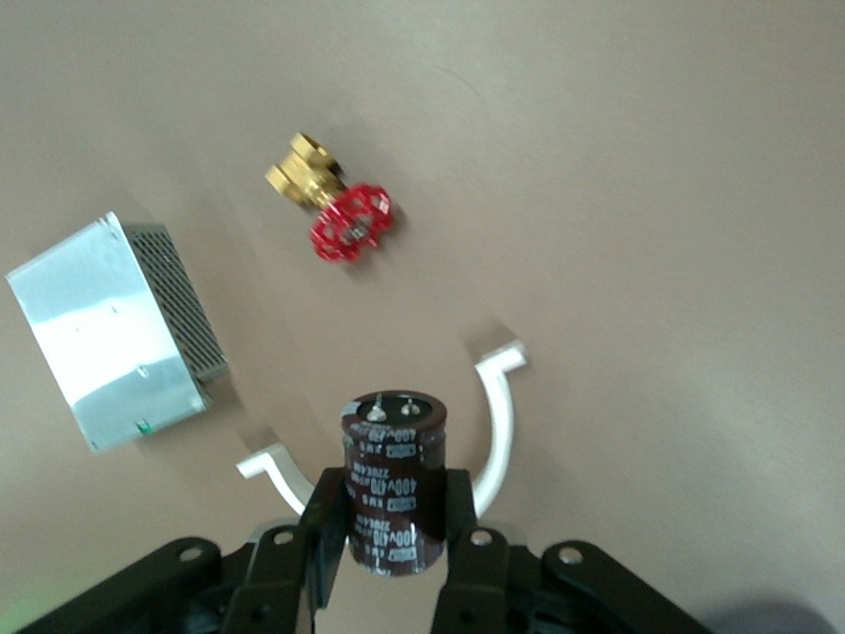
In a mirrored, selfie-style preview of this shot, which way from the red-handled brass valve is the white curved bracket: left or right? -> Left.
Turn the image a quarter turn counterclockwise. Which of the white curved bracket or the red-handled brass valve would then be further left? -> The red-handled brass valve.
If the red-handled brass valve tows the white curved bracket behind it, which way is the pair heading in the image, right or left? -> Left.
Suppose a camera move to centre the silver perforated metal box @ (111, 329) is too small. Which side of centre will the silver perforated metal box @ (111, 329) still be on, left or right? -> Left.
